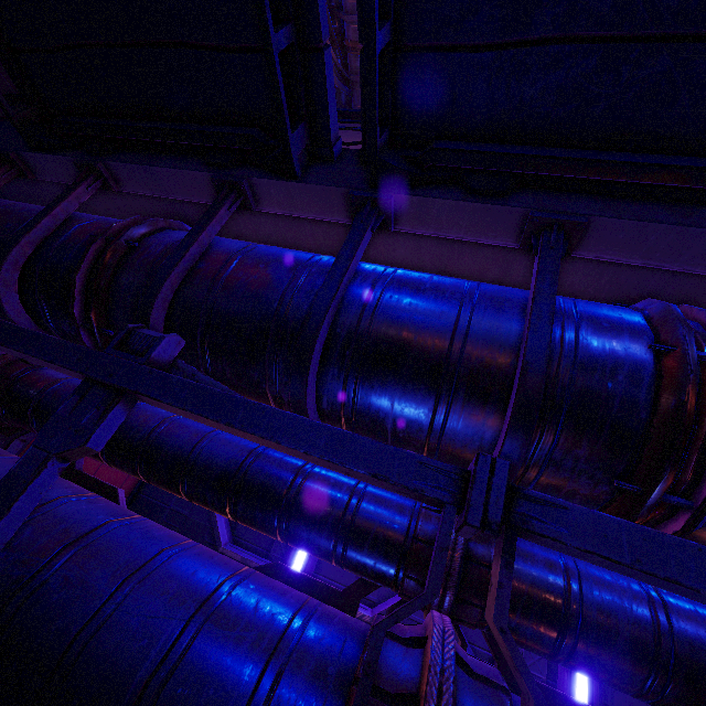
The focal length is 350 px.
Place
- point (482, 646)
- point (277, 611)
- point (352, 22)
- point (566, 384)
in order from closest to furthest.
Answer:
1. point (277, 611)
2. point (566, 384)
3. point (482, 646)
4. point (352, 22)

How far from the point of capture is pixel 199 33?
3.08m

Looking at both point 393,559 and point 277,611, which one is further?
point 393,559

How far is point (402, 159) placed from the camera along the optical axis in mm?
3000

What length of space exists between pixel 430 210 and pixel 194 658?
3.40m

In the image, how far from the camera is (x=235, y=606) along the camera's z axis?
204 cm

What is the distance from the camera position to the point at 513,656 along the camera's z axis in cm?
142

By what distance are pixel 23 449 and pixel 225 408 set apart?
22.7 ft

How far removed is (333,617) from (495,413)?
1663 mm

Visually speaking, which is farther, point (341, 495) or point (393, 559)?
point (341, 495)

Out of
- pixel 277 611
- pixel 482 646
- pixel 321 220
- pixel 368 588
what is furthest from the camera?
pixel 482 646

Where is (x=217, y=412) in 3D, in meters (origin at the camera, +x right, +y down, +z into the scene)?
(-0.83, 0.36, 2.18)

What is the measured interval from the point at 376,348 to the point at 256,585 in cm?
177

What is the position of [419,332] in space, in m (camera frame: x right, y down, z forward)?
(0.50, -0.15, 2.63)

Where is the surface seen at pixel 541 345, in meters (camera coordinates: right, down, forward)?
(1.20, -0.05, 2.26)

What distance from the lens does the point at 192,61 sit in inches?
129

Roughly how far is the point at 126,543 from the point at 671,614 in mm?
3507

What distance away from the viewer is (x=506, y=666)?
9.30 feet

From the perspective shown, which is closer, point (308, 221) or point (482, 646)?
point (308, 221)

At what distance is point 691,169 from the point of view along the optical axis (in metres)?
2.37

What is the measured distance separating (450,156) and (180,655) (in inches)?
146

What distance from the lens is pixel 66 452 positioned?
215 centimetres

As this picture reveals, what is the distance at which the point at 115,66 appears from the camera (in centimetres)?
358
